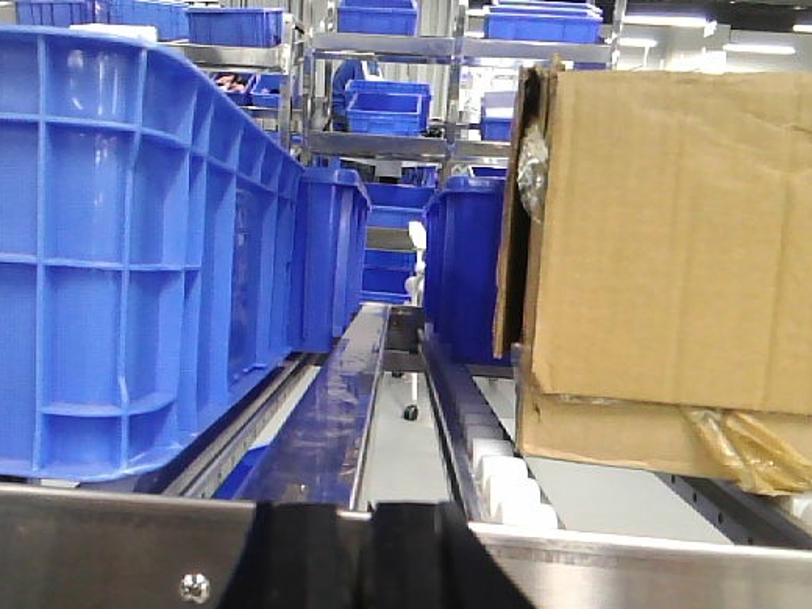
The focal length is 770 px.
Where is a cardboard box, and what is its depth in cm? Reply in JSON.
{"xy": [690, 252], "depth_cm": 36.8}
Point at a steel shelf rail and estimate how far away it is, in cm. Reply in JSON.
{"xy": [44, 586], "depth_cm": 23.2}
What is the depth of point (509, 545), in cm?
23.9
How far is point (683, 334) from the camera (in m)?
0.372
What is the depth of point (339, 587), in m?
0.092
